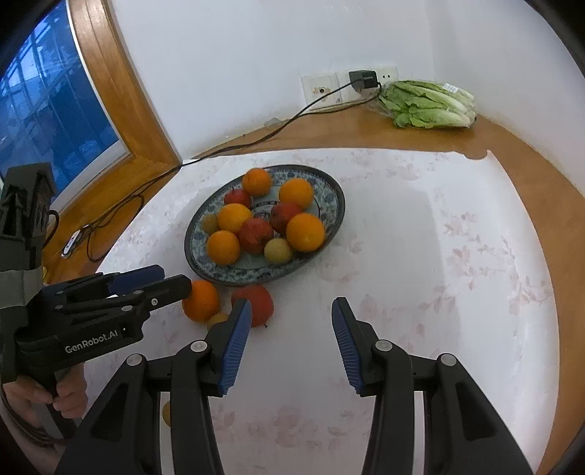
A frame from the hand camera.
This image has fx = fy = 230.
1. Tell which is farther away: the point at [468, 166] or the point at [162, 272].
point at [468, 166]
2. Depth to the pale flowered cloth at [421, 256], please. I need it in cm. Digits only.
17.0
3. Camera distance of the point at [370, 221], in cm? Digits only.
20.9
4. From this vantage point, how far off is the point at [257, 318], in cm? Digits only.
15.1
5. Please identify which of the point at [437, 167] and the point at [482, 230] is nearest the camera.
point at [482, 230]
6. Quick one: depth of the point at [106, 260], in cm? Digits only.
28.6
